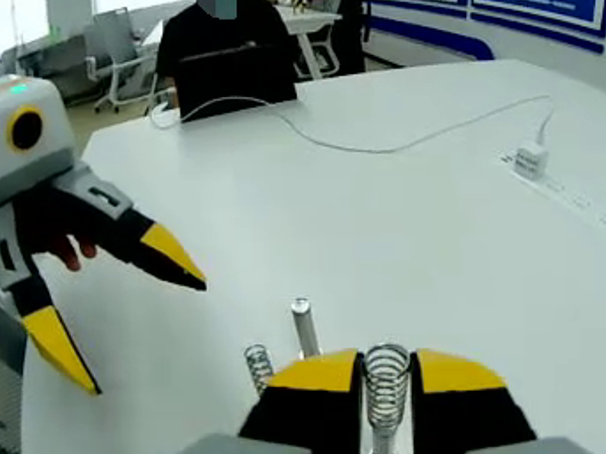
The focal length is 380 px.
Which is further into the scene, pixel [281, 313] or pixel [444, 18]? Answer: Pixel [444, 18]
I want to know how far pixel [375, 451] is from the camera. A rough figure will do. Say it as you would aloud. Answer: One hundred seventy millimetres
Find the distance between pixel [156, 45] and the camera. A rough figure will do. Say it as you would aloud. Answer: One thousand seven hundred sixty-eight millimetres
Judging by depth only, is pixel [605, 348] nearer to the viewer than pixel [492, 257]? Answer: Yes
Guess how far pixel [488, 237] is from the lens. A rough figure will do. Say it as you would aloud. Answer: Three hundred twenty-two millimetres
How far apart, point to point, are pixel [281, 313] and pixel [492, 257]? A rough figure will do. Say it as you would aloud. Answer: One hundred eighty-nine millimetres
